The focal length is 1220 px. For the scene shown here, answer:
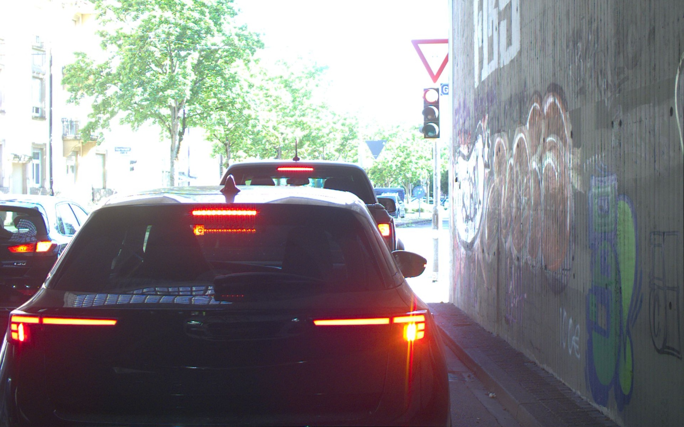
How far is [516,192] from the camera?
11420 mm

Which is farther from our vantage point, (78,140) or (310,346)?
(78,140)

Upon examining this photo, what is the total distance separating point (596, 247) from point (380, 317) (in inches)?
157

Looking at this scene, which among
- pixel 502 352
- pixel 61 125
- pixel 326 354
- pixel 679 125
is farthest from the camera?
pixel 61 125

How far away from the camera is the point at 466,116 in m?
15.4

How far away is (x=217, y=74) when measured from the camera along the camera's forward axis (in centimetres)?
5940

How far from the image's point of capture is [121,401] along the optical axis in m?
4.31

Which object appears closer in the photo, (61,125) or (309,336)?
(309,336)

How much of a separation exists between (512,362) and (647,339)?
3615 mm

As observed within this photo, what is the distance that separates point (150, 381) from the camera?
4324mm

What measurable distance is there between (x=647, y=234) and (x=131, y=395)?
366 centimetres

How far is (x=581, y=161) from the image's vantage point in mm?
8545

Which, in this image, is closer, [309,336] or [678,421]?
[309,336]

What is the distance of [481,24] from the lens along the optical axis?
13.8 m

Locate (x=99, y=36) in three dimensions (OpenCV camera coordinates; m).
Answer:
(-12.78, -9.15, 64.98)

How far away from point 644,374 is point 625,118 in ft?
5.06

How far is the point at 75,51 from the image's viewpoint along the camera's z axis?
6189cm

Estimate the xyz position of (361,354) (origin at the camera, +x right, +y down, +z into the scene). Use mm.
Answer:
(82, 536, 4518)

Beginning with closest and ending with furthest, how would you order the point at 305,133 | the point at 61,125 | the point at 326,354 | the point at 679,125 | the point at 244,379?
the point at 244,379, the point at 326,354, the point at 679,125, the point at 61,125, the point at 305,133

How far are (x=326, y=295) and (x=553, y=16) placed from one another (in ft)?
18.9

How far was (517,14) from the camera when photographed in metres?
11.3

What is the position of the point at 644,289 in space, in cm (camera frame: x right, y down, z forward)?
(174, 46, 695)

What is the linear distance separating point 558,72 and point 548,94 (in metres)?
0.44
